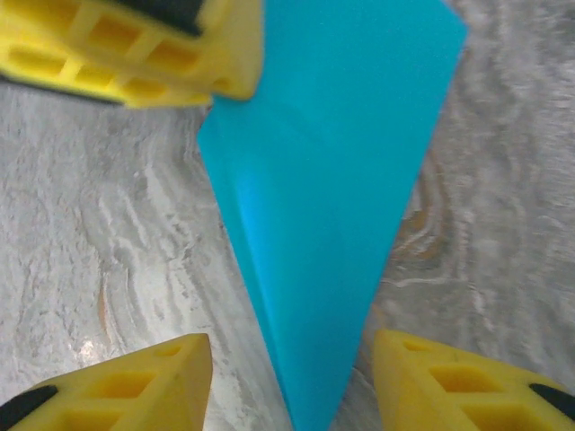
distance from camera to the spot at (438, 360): 7.2 cm
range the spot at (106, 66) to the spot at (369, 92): 9.5 cm
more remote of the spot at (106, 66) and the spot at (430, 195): the spot at (430, 195)
